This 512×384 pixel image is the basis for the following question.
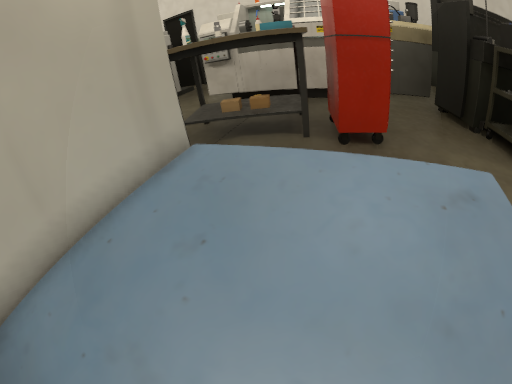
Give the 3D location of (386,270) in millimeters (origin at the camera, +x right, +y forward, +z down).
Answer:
(88, 141, 53)

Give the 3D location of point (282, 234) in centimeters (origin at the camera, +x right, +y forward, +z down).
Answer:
(2.1, 18.6, 3.3)

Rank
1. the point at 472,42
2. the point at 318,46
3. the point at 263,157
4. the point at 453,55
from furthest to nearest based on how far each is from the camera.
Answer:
1. the point at 318,46
2. the point at 453,55
3. the point at 472,42
4. the point at 263,157

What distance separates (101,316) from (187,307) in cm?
6.9

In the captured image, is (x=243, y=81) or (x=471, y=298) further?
(x=243, y=81)

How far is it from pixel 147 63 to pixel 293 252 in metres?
0.290

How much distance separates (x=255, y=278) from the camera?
155 mm

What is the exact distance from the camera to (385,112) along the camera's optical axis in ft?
4.718

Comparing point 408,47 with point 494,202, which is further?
point 408,47

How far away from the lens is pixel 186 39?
1.716m

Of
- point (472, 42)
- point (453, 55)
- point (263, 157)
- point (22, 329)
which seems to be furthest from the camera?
point (453, 55)

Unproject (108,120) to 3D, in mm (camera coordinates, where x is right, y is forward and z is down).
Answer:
(-169, 235, -82)

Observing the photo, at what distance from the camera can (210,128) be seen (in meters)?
2.375

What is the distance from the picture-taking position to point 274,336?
0.390 ft

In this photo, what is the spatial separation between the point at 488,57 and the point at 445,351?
2.601 m

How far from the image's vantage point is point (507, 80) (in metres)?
1.260

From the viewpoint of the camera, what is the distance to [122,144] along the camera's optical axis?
25.9cm

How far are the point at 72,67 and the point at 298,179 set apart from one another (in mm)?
270

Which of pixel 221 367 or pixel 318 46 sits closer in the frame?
pixel 221 367

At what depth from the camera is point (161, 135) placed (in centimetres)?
31.8

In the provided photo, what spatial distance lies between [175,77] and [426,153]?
15.075 feet

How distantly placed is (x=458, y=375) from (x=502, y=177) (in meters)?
1.895

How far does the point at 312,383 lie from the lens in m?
0.093
